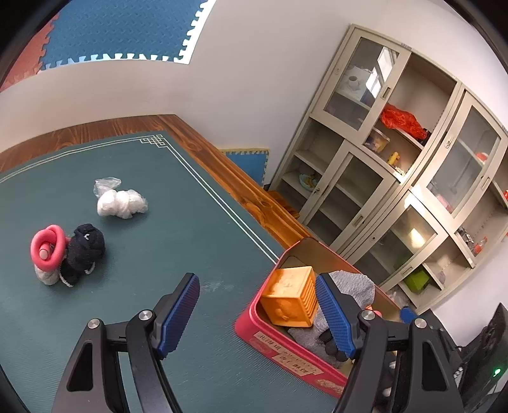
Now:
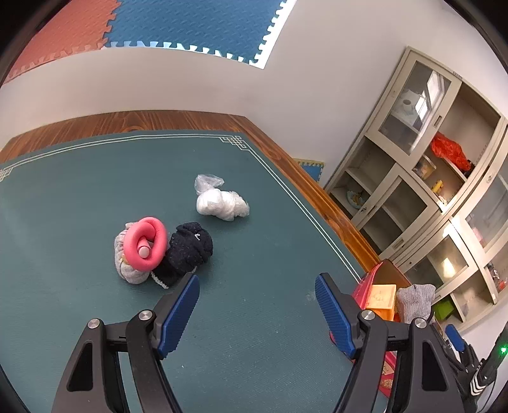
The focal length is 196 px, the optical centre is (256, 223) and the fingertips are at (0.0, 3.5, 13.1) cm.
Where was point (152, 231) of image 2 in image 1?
[53, 236]
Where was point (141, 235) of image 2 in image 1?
[43, 241]
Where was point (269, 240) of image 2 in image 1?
[167, 231]
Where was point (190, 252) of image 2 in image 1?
[79, 251]
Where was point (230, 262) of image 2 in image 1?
[124, 258]
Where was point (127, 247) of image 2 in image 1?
[32, 252]
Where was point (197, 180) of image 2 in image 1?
[96, 185]
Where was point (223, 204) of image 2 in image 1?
[117, 203]
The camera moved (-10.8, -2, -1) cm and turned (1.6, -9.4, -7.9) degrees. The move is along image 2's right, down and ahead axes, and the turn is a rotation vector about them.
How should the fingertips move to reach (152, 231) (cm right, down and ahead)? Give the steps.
Same point in image 1: (53, 236)
Lens distortion: too large to triangulate
Depth by eye ≈ 17.9 cm
Right of the camera ≈ -10.5 cm
Down from the camera ≈ 0.8 cm
Offset = (right, down, depth) − fingertips = (-10.5, 0.8, 17.9) − (0.0, 3.5, 13.1) = (-10.5, -2.7, 4.8) cm
Would closing now pinch that exact spot? no
